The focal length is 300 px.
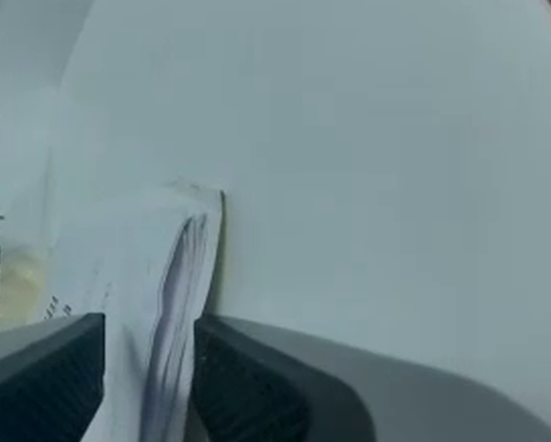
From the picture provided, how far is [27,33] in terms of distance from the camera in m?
0.413

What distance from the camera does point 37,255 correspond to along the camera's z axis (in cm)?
33.4

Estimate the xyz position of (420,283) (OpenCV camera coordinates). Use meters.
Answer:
(0.034, 0.015, 0.076)

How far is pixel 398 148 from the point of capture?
7.9 centimetres

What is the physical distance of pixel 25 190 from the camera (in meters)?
0.413

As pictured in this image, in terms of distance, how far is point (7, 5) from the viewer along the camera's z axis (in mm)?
372

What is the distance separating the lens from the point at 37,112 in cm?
43.4

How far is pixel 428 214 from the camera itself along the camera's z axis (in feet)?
0.244

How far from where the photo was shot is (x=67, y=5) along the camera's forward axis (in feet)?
1.595

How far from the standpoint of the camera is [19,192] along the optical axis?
15.93 inches
